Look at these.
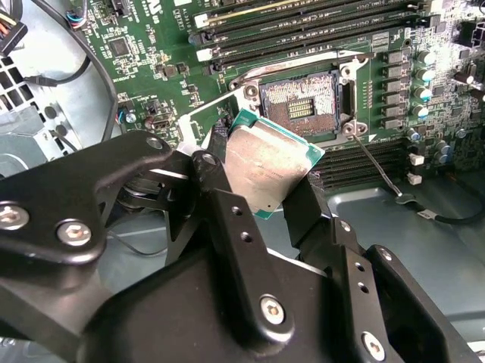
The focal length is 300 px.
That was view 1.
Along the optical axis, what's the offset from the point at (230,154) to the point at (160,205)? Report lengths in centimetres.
-2.7 cm

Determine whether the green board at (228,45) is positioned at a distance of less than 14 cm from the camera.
no

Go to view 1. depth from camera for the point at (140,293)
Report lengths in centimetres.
6.1 cm

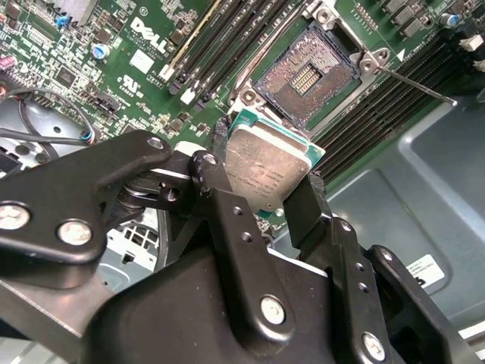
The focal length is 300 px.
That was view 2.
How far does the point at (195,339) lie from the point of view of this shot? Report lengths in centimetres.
5.7 cm

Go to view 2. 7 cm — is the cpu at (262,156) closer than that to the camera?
no

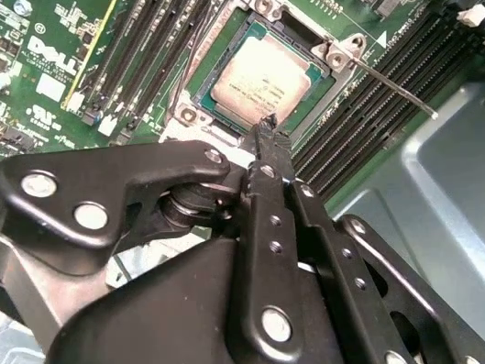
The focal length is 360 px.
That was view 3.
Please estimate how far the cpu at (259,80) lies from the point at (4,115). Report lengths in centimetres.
15.0 cm

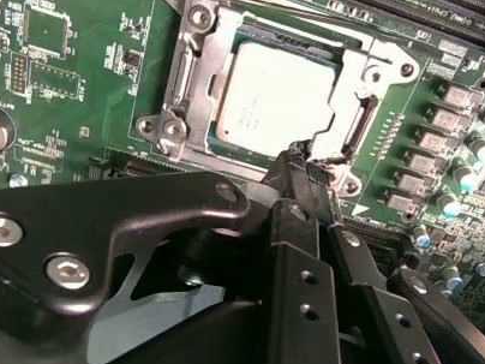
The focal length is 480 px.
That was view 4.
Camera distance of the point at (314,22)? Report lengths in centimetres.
18.0 cm

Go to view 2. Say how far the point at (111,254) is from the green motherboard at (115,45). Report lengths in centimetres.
14.1 cm

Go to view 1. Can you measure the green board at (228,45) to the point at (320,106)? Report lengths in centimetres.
8.3 cm

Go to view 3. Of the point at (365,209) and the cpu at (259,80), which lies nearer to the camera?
the cpu at (259,80)

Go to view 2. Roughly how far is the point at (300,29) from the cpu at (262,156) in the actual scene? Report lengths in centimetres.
11.0 cm

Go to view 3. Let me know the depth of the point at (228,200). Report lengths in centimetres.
11.6 cm

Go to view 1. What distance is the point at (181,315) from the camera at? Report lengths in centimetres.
6.0 cm

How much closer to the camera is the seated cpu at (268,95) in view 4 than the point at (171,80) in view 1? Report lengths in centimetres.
3.7 cm

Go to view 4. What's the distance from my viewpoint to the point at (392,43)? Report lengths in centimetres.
18.2 cm

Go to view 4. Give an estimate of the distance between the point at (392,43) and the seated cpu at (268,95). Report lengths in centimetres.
5.1 cm

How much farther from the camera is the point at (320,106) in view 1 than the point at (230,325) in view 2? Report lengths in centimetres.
17.0 cm

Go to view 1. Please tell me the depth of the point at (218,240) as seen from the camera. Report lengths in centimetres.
7.9 cm

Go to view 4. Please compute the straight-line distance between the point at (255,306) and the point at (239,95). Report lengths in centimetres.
11.5 cm

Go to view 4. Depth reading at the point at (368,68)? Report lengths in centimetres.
18.3 cm

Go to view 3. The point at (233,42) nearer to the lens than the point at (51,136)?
yes

